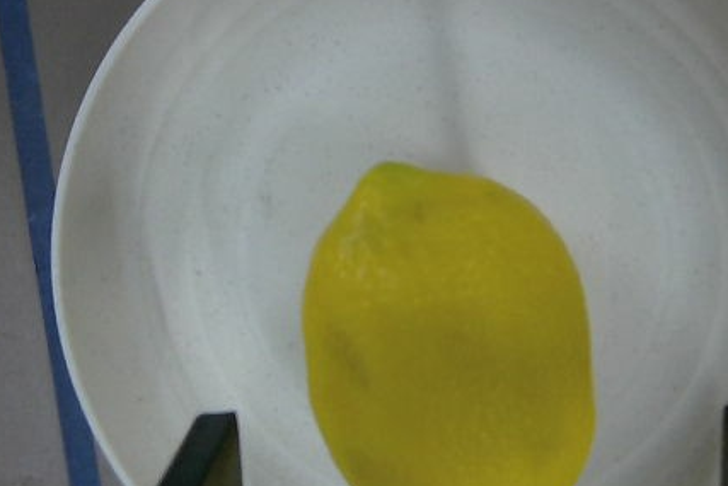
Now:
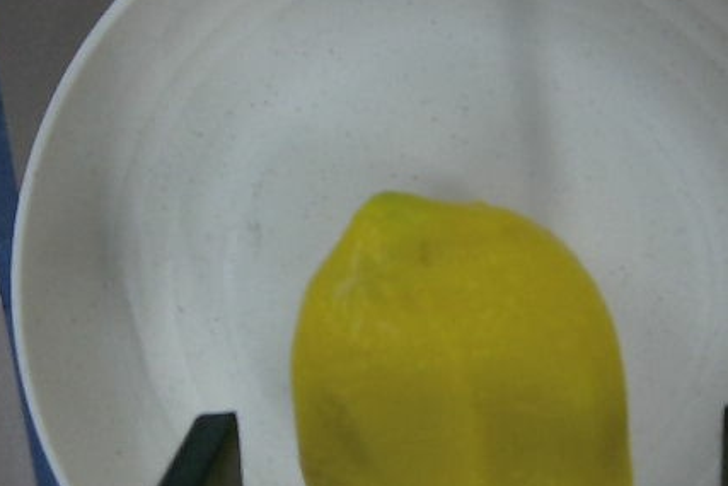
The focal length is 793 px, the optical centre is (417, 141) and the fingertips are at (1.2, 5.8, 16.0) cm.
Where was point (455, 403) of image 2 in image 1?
[446, 337]
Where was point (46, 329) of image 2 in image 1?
[80, 287]
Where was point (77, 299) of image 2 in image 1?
[107, 261]
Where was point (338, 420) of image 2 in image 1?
[344, 351]
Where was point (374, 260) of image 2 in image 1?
[375, 217]
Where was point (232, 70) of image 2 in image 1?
[249, 59]
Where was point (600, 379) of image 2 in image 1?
[567, 322]
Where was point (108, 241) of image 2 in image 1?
[135, 210]
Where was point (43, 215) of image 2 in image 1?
[80, 187]
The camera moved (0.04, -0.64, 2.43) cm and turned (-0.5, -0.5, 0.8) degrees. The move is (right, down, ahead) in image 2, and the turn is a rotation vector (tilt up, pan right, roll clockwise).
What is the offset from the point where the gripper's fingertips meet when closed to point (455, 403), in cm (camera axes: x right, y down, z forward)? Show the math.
Match in image 1: (446, 337)
Lens distortion: small
Corrected for the turn = (446, 337) rotated by (0.5, 0.5, -0.8) degrees = (456, 329)
Parallax in y = 329 - 403 = -74 px
Pixels from centre = 329 - 141 = 188 px
Depth = (focal length * move down - pixels from centre * move ahead) / parallax = (793 * (-0.64) - 188 * 2.43) / (-74) = (-507.52 - 456.84) / (-74) = -964.36 / (-74) = 13.0 cm
Right of the camera = (x - centre x) * depth / focal length = (455 - 417) * 13.0 / 793 = 0.6 cm
Down from the camera = (y - centre y) * depth / focal length = (403 - 141) * 13.0 / 793 = 4.3 cm
From the fingertips = (right, down, depth) - fingertips = (0.6, 4.3, 13.0) - (1.2, 5.8, 16.0) = (-0.6, -1.5, -3.0) cm
Between the fingers? no
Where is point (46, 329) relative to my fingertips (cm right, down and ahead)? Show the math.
Match in image 1: (80, 287)
Lens distortion: small
Corrected for the turn = (80, 287) rotated by (0.5, 0.5, -0.8) degrees = (91, 284)
Parallax in x = 91 - 46 = 45 px
Pixels from centre = 91 - 417 = -326 px
Depth = (focal length * move right - pixels from centre * move ahead) / parallax = (793 * 0.04 - (-326) * 2.43) / 45 = (31.72 - (-792.18)) / 45 = 823.9 / 45 = 18.3 cm
Right of the camera = (x - centre x) * depth / focal length = (46 - 417) * 18.3 / 793 = -8.6 cm
Down from the camera = (y - centre y) * depth / focal length = (329 - 141) * 18.3 / 793 = 4.3 cm
From the fingertips = (right, down, depth) - fingertips = (-8.6, 4.3, 18.3) - (1.2, 5.8, 16.0) = (-9.8, -1.5, 2.3) cm
Between the fingers? no
